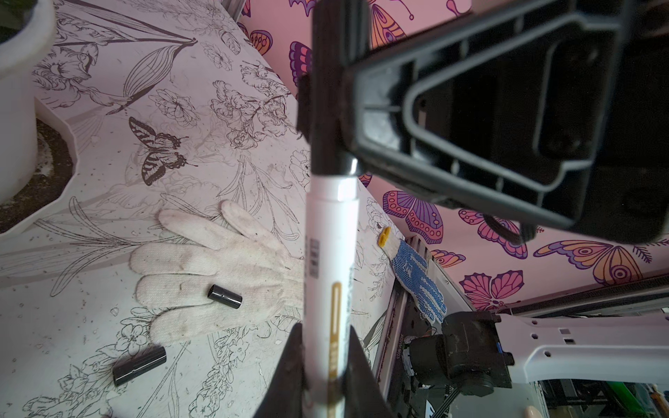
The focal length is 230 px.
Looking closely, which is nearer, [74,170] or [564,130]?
[564,130]

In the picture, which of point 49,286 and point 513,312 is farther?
point 513,312

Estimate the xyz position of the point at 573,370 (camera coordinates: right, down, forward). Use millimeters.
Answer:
(279, 172, 260)

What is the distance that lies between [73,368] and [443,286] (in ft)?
2.159

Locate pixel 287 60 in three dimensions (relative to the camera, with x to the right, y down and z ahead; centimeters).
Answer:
(-8.4, -33.8, 59.3)

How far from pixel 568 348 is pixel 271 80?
633 mm

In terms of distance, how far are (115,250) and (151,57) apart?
11.18 inches

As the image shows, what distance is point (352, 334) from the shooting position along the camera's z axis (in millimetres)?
78

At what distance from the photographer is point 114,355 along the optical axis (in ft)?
0.626

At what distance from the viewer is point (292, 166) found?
0.444 meters

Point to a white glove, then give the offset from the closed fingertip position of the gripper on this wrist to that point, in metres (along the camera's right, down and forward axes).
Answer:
(189, 253), offset (-0.142, -0.001, 0.160)

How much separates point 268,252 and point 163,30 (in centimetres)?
39.3

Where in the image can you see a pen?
[328,253]

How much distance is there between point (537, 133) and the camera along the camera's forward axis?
2.70 inches

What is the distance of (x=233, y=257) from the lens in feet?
0.939

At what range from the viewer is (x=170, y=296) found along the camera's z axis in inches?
8.97

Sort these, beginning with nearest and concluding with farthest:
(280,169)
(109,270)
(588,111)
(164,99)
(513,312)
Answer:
(588,111), (109,270), (164,99), (280,169), (513,312)

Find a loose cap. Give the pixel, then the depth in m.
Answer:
(223, 296), 0.248 m

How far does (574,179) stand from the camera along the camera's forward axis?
0.069 meters

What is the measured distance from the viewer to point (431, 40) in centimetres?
5.1
